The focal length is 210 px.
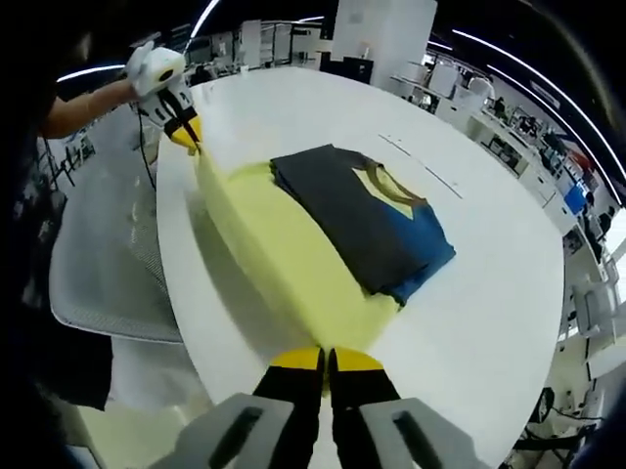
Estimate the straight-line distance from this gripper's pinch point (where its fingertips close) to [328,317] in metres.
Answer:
0.097

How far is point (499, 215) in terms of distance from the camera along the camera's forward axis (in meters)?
0.386

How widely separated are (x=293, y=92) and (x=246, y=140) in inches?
20.19

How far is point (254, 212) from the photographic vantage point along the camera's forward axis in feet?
0.959

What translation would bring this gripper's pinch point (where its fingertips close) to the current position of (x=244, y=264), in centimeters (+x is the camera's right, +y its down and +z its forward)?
(-8.1, -4.4, 4.4)

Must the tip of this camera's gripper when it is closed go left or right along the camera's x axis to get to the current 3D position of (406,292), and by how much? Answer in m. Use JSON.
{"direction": "right", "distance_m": 0.094}

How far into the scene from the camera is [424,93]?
2161 mm

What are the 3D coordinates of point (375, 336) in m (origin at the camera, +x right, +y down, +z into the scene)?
(0.059, 0.097, 0.216)

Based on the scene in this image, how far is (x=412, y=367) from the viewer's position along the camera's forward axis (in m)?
0.197

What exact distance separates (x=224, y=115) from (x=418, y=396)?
82.6cm

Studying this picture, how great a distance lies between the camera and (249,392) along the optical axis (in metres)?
0.169

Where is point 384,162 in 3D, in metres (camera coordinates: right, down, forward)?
(0.135, -0.196, 0.412)

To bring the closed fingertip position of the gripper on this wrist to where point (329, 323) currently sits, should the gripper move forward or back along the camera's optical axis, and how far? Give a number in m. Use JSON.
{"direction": "forward", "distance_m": 0.091}

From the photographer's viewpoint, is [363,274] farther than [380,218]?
No

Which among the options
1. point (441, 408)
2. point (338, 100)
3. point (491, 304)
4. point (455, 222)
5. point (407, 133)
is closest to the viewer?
point (441, 408)

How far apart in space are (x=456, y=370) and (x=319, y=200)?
318mm

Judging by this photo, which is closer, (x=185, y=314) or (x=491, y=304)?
(x=185, y=314)

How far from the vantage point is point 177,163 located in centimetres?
35.9

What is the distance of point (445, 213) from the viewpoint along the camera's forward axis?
34.7 centimetres

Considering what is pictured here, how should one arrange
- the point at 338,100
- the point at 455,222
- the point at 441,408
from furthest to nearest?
1. the point at 338,100
2. the point at 455,222
3. the point at 441,408

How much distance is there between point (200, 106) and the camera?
1.977 feet

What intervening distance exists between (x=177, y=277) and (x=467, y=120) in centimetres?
248.0

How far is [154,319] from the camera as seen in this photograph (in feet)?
0.555

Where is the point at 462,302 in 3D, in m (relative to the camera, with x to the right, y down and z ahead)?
(0.205, 0.075, 0.248)

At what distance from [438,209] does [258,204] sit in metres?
0.327

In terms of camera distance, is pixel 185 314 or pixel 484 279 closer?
pixel 185 314

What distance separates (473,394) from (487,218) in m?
0.381
